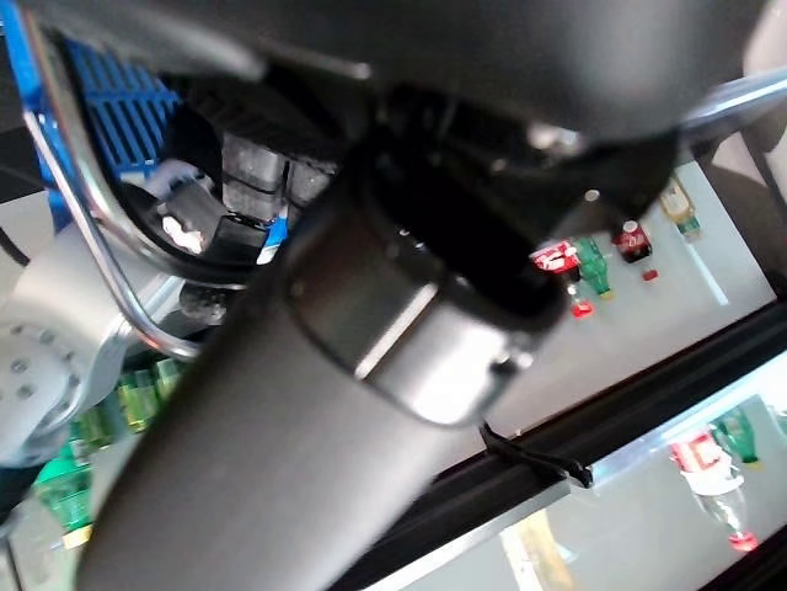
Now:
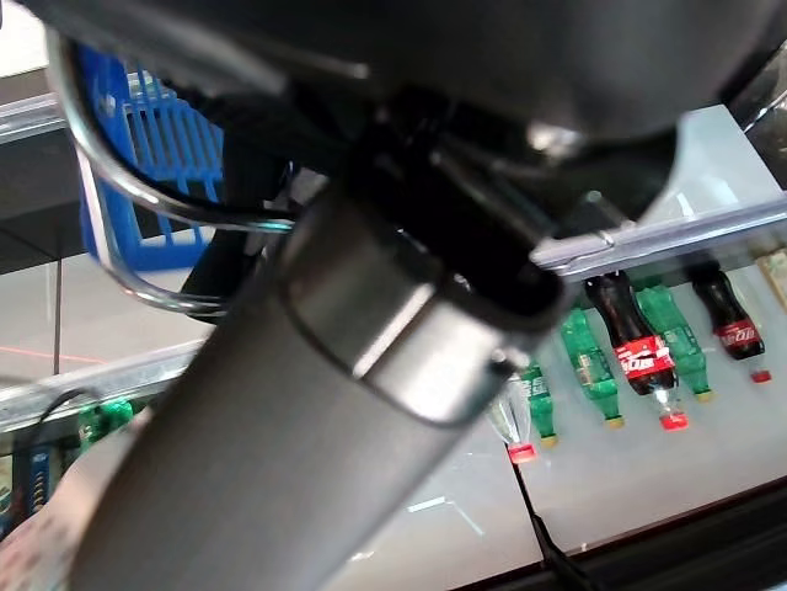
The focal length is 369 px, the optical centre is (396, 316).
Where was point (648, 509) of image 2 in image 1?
[567, 394]
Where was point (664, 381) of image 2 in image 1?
[572, 278]
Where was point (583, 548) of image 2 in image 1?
[518, 433]
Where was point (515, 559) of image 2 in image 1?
[464, 453]
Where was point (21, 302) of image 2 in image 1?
out of view
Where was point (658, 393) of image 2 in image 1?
[568, 289]
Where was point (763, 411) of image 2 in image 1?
[652, 303]
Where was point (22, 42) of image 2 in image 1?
out of view
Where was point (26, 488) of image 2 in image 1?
out of view
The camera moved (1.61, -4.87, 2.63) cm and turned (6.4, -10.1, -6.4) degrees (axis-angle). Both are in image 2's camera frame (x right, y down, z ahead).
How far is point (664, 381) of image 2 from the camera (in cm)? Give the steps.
In image 1: (572, 278)
Lens distortion: small
With the camera's turn undone = (572, 278) rotated by (-6.4, 10.1, 6.4) degrees = (661, 343)
Parallax in y = 343 - 381 = -38 px
Pixels from centre = 343 - 316 = 27 px
Depth = (focal length × move down - pixels from centre × move ahead) / parallax = (369 × (-4.87) - 27 × 2.63) / (-38) = (-1797.03 - 71.01) / (-38) = -1868.04 / (-38) = 49.2 cm
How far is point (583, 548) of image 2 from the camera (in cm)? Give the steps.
In image 1: (518, 433)
Lens distortion: small
With the camera's turn undone = (518, 433) rotated by (-6.4, 10.1, 6.4) degrees = (585, 510)
Parallax in y = 510 - 548 = -38 px
Pixels from centre = 510 - 316 = 194 px
Depth = (focal length × move down - pixels from centre × move ahead) / parallax = (369 × (-4.87) - 194 × 2.63) / (-38) = (-1797.03 - 510.22) / (-38) = -2307.25 / (-38) = 60.7 cm
